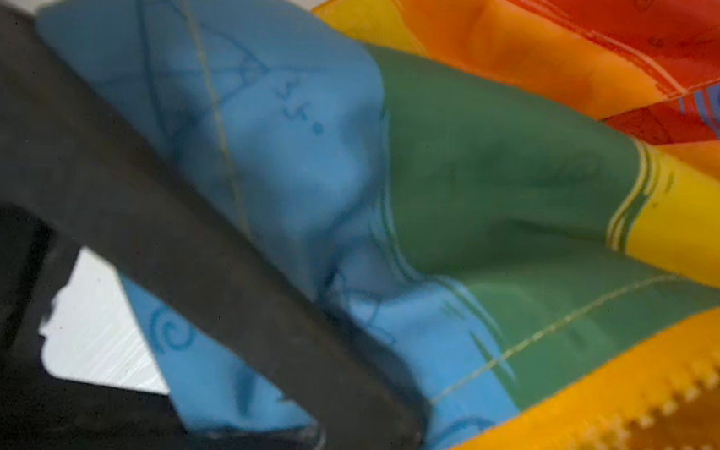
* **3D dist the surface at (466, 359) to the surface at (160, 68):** 6 cm
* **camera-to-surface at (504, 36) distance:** 21 cm
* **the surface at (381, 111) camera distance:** 9 cm
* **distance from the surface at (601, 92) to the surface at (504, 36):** 4 cm
